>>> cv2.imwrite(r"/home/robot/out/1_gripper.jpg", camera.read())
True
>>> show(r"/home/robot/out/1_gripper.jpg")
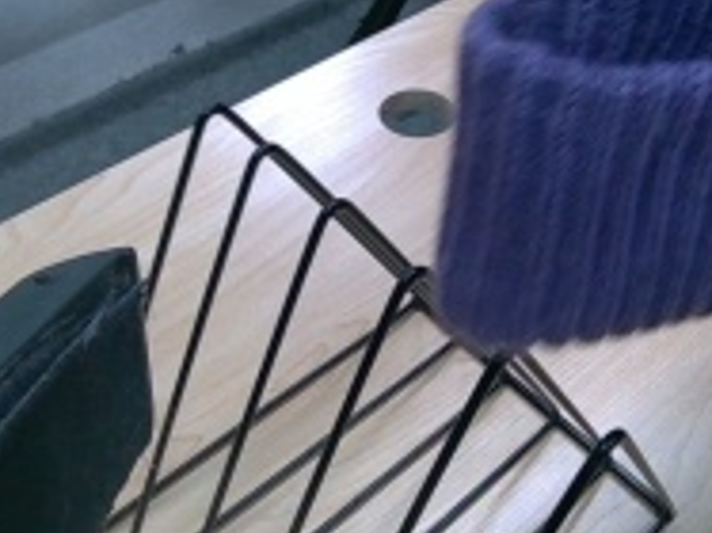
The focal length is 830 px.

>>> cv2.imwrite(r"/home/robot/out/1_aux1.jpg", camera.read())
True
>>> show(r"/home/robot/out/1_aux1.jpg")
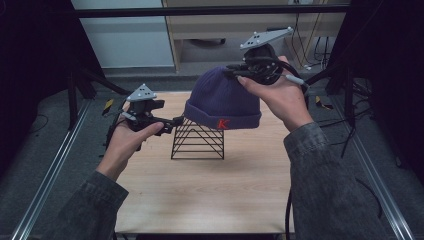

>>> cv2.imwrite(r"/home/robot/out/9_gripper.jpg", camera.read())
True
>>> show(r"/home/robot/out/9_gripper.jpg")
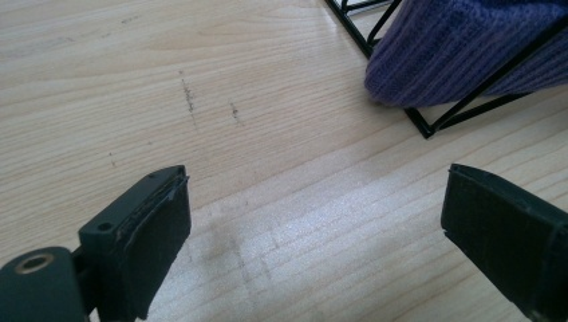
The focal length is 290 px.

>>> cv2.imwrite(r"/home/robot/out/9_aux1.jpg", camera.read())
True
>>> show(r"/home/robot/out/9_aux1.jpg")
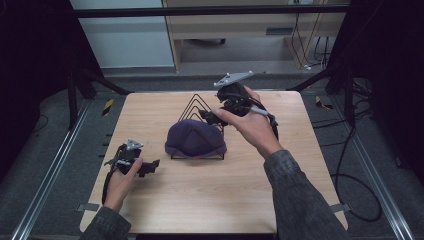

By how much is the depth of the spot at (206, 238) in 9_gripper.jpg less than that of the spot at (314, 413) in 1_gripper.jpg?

0.258 m

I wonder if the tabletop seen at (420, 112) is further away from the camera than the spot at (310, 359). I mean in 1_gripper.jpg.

yes

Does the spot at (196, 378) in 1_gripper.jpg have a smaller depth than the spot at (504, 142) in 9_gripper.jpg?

no

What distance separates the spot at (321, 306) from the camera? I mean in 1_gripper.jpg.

0.427 m

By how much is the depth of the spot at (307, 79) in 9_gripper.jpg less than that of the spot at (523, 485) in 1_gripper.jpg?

0.195 m

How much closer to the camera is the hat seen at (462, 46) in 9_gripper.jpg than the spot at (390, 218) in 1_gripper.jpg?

0.363 m

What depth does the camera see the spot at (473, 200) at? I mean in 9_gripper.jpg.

0.080 m

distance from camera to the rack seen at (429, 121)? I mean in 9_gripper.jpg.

0.151 m

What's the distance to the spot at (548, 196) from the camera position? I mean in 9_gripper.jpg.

0.135 m

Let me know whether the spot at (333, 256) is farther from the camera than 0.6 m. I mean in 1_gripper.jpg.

no

